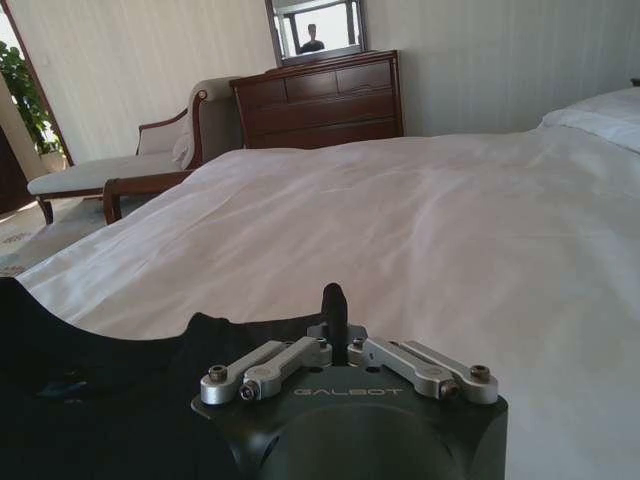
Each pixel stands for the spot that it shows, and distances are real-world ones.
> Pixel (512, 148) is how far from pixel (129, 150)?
It comes to 3.617 metres.
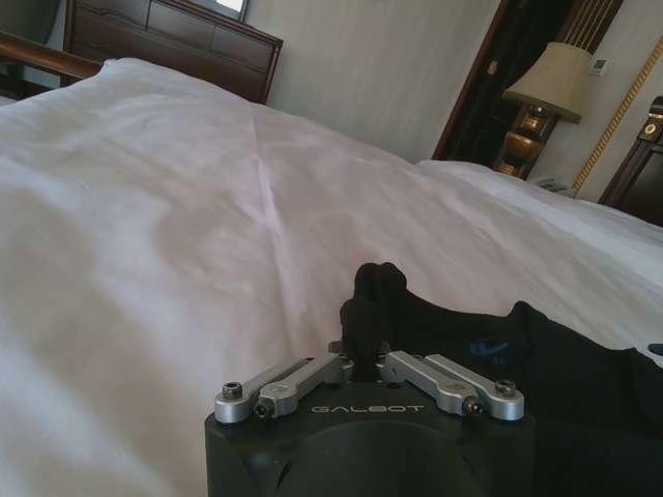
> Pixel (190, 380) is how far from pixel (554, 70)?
It comes to 2.429 metres.
